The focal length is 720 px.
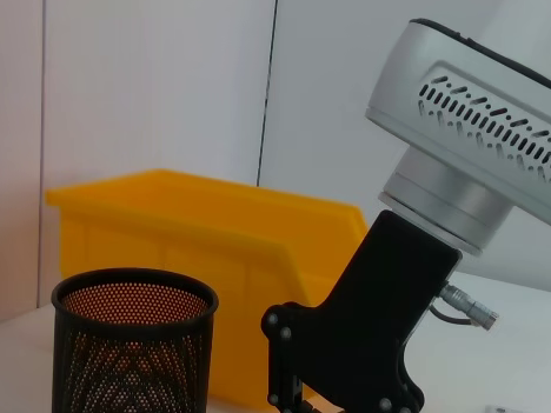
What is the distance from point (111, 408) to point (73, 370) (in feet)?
0.08

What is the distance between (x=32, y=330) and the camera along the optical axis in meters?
0.54

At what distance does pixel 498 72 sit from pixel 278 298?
7.84 inches

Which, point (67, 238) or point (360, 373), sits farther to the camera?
point (67, 238)

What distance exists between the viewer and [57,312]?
0.33 m

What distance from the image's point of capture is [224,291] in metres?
0.44

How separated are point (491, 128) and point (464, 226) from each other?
4.4 cm

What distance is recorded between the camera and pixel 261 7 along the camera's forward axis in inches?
33.68

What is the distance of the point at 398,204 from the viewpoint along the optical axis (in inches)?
11.98

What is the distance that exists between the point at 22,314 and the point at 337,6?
1.674 feet

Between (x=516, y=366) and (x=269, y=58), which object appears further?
(x=269, y=58)

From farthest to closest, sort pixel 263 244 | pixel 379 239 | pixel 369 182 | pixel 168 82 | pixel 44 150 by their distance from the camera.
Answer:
pixel 369 182 > pixel 168 82 > pixel 44 150 > pixel 263 244 > pixel 379 239

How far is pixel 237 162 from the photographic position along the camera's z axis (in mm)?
870

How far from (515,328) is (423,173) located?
1.334 feet

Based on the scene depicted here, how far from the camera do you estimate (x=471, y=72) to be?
0.899 feet

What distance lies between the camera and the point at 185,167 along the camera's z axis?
761 mm

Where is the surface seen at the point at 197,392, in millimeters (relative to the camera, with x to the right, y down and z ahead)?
(-38, 92, 349)

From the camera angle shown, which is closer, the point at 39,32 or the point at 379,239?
the point at 379,239

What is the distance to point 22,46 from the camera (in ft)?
1.72

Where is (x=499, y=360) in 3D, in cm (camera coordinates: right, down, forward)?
(17.8, 12.3, 57.8)

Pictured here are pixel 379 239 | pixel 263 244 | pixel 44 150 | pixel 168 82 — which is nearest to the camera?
pixel 379 239

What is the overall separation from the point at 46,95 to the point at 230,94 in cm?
30.1

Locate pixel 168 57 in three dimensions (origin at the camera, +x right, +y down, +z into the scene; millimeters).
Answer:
(-103, -144, 696)
